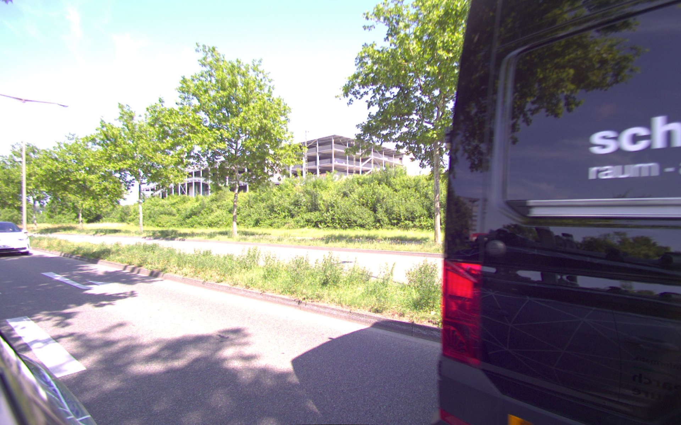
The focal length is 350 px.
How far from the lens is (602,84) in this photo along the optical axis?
1.13m

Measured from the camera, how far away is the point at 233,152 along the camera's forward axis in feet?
89.2

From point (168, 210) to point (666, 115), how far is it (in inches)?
2685

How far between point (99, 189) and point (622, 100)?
49860 millimetres

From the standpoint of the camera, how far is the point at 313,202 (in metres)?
35.5

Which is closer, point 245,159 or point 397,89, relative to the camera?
point 397,89

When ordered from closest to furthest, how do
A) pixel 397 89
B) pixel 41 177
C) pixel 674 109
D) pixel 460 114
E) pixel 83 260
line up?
pixel 674 109, pixel 460 114, pixel 397 89, pixel 83 260, pixel 41 177

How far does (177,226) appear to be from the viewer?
52645 mm

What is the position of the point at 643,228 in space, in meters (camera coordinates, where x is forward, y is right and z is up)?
(1.09, 0.95, -0.05)

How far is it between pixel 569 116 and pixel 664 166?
33cm

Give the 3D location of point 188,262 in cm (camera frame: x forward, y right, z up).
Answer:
(930, -386, -132)

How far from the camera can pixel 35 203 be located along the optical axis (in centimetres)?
5313

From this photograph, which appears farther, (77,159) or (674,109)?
(77,159)

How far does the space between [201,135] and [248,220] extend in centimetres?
1887

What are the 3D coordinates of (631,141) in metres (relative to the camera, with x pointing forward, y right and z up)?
(1.17, 0.98, 0.23)

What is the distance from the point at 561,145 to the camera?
49.9 inches

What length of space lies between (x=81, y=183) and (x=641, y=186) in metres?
50.4

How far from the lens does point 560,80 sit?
1.16 meters

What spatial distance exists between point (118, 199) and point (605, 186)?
2066 inches

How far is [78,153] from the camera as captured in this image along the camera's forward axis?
133 ft

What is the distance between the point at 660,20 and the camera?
3.58 feet

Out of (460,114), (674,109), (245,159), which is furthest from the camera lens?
(245,159)

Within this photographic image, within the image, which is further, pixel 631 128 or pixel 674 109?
pixel 631 128
